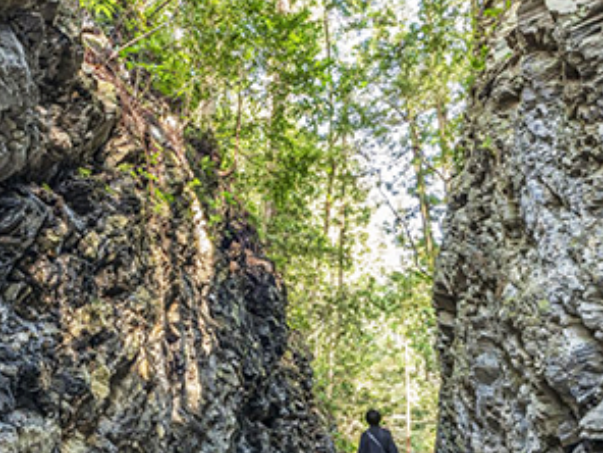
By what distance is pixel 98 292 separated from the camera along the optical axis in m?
7.56

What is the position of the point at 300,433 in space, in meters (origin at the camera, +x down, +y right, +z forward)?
(6.82, -0.16, 17.57)

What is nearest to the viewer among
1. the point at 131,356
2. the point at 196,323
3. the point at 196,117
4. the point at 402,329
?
the point at 131,356

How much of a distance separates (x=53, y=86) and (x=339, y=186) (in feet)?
53.3

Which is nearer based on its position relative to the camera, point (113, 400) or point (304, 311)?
point (113, 400)

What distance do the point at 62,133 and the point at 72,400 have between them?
3.56 meters

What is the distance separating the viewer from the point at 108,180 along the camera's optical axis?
8474 millimetres

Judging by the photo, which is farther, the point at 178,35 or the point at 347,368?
the point at 347,368

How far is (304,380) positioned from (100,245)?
43.4ft

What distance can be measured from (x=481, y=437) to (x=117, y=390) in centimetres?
654

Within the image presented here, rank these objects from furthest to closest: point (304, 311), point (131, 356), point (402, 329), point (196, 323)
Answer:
point (402, 329), point (304, 311), point (196, 323), point (131, 356)

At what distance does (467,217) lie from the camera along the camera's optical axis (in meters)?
11.0

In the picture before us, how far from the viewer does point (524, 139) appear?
8.38 metres

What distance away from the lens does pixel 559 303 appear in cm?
707

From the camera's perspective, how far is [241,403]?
12.8 metres

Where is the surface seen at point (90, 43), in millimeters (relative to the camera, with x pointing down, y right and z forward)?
(-3320, -3920, 9633)

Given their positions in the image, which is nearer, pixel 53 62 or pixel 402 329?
pixel 53 62

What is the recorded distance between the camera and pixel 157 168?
1014 centimetres

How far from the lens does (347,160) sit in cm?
2198

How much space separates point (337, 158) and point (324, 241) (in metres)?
3.75

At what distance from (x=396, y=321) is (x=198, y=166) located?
55.2 ft

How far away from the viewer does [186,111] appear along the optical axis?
43.7ft

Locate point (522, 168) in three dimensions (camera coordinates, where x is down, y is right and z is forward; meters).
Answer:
(-0.83, 3.16, 8.38)
